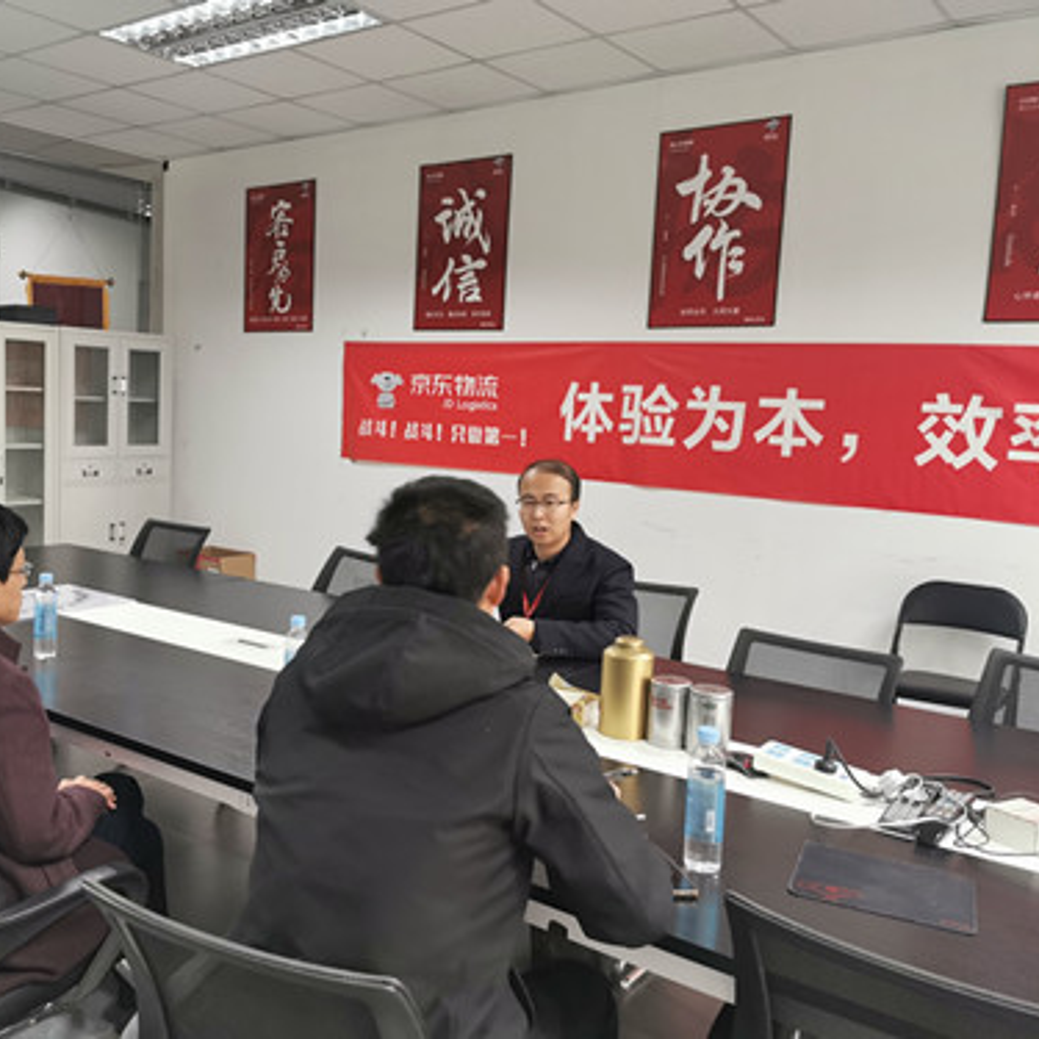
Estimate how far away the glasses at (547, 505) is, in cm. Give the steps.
Opposite edges: (518, 504), (569, 504)
True size: about 15.2 cm
Size in the image = 569 - 518 = 51 px
Focal length: about 1080 px
Distance = focal length * true size / size in the image = 1080 * 15.2 / 51 = 321.9 cm
